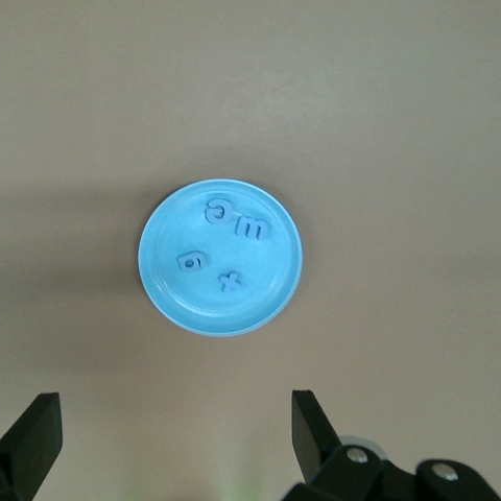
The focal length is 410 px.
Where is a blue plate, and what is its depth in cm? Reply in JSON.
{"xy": [219, 253], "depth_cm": 51.0}
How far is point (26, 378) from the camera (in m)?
0.564
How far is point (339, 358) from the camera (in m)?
0.548
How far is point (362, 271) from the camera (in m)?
0.515
